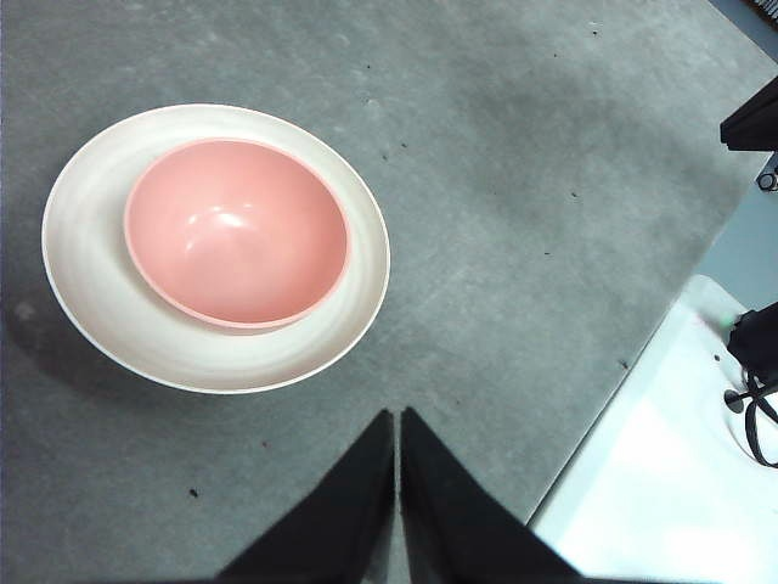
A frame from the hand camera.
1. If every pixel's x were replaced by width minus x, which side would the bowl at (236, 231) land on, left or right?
right
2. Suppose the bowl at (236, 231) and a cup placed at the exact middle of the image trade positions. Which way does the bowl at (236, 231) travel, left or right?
right
